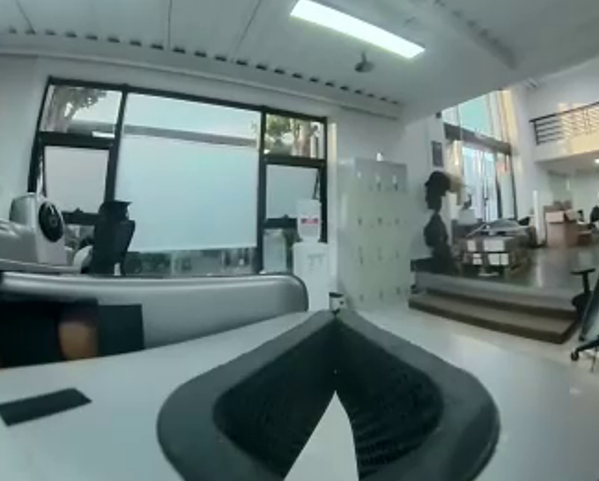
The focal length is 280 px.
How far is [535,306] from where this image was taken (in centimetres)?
215.3

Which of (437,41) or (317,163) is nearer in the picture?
(437,41)

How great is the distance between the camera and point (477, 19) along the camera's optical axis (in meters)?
1.67

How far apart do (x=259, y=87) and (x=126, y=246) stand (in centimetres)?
227.1

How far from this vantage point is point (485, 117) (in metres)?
5.04

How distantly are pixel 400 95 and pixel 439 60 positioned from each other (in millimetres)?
1017

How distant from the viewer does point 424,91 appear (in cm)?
324.0

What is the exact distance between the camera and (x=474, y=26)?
1.78 metres

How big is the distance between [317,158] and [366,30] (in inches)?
82.40

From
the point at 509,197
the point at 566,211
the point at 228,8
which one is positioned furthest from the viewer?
the point at 509,197

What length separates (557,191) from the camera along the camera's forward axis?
17.188ft

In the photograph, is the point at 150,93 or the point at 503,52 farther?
the point at 150,93

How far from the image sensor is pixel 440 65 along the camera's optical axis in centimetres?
253.1

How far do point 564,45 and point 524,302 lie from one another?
263.8 cm

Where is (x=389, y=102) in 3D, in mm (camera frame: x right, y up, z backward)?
(1323, 2023, -3666)

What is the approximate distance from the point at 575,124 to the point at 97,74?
8.57 m

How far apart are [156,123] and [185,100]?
43.8 centimetres

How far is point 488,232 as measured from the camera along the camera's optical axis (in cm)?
369.7

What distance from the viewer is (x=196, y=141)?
120.44 inches

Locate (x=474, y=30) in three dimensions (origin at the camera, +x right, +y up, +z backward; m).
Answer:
(1.602, 1.879, -1.796)

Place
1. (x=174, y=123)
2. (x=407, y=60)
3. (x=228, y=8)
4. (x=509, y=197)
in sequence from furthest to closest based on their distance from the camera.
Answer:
(x=509, y=197), (x=174, y=123), (x=407, y=60), (x=228, y=8)

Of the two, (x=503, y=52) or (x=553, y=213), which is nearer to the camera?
(x=503, y=52)

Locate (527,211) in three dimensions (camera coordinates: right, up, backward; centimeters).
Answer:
(510.1, 41.7, -511.0)
